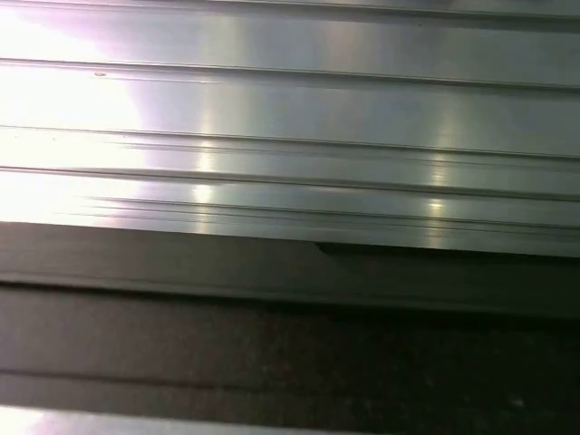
point (168, 201) z distance from camera (m) = 0.227
point (95, 71) distance from lens (m) = 0.208
depth to point (347, 193) (m) = 0.221
point (261, 33) z distance from camera (m) = 0.205
estimated depth of point (220, 215) (m) = 0.232
estimated depth of point (472, 176) (m) = 0.213
depth of point (35, 136) (m) = 0.214
